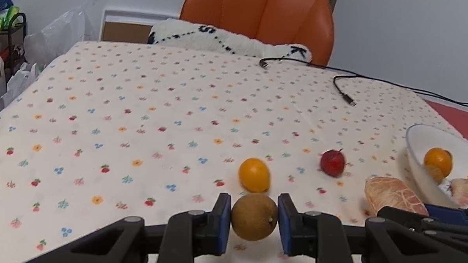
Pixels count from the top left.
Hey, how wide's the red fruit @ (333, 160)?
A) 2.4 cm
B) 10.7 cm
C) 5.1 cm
A
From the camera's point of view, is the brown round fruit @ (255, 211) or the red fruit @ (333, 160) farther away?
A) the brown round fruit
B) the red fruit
B
